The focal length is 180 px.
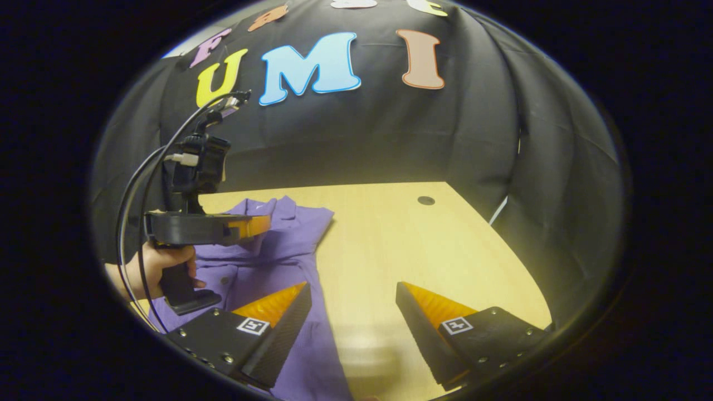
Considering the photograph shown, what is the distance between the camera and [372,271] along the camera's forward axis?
0.924ft

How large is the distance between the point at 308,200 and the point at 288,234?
0.652 feet

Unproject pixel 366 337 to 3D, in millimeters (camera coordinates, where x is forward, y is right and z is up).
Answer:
(174, 12, -199)

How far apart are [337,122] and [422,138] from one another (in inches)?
10.93

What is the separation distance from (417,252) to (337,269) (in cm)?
15.0

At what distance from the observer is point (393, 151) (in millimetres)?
546

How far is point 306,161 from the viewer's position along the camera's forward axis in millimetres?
555

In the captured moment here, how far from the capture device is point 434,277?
256 mm

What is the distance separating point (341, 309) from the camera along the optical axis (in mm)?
217

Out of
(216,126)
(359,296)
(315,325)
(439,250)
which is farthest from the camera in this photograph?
(216,126)

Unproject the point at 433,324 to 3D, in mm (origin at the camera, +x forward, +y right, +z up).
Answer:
(72, 43, -77)

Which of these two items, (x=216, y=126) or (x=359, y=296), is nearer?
(x=359, y=296)

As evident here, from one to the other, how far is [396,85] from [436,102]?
0.148m

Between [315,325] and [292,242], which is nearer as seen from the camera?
[315,325]

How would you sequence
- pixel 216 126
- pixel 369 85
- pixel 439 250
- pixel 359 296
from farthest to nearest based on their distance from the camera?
pixel 216 126
pixel 369 85
pixel 439 250
pixel 359 296

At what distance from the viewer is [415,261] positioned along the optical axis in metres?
0.294

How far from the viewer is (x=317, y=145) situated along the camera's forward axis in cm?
52.5

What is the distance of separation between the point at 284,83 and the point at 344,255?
0.587 m

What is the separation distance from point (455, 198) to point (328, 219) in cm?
37.5

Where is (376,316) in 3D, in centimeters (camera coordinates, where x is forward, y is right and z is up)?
(20.6, 2.7, -17.7)

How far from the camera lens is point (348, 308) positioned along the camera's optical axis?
8.60 inches

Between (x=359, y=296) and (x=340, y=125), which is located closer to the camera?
(x=359, y=296)

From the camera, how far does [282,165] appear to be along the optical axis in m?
0.562
